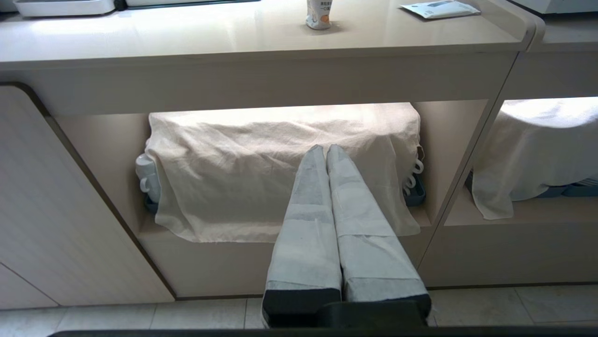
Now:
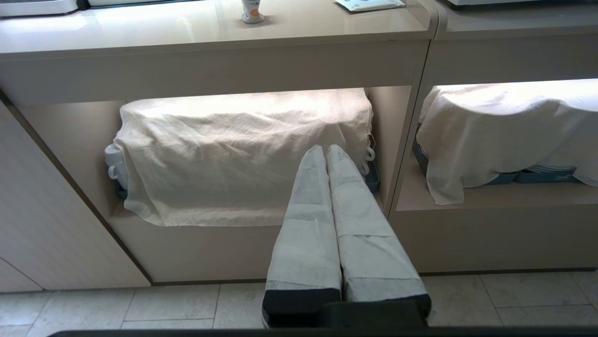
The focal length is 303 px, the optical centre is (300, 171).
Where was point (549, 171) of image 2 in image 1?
out of view
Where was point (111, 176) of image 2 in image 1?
[143, 189]
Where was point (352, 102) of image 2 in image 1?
[398, 112]
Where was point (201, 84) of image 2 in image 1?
[264, 95]
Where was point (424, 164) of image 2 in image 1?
[470, 177]
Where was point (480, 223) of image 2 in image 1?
[527, 237]
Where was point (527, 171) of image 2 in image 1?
[577, 185]
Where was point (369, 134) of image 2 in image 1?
[418, 145]
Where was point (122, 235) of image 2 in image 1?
[151, 250]
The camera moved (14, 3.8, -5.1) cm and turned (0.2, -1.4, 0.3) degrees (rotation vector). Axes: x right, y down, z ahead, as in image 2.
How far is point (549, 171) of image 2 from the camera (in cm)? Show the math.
In image 1: out of view, so can't triangulate
Depth ≈ 88.7 cm
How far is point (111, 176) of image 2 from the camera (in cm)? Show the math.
In image 1: (143, 189)
Lens distortion: small
Corrected for the turn = (143, 189) rotated by (-0.2, 1.4, -0.3) degrees = (152, 191)
Disparity in x = 152 − 111 = 41 px
Pixels from centre = 152 − 300 = -148 px
Depth = (focal length × move right − pixels from centre × move ahead) / disparity = (303 × 14 − (-148) × (-5.1)) / 41 = (4242 − 754.8) / 41 = 3487.2 / 41 = 85.1 cm
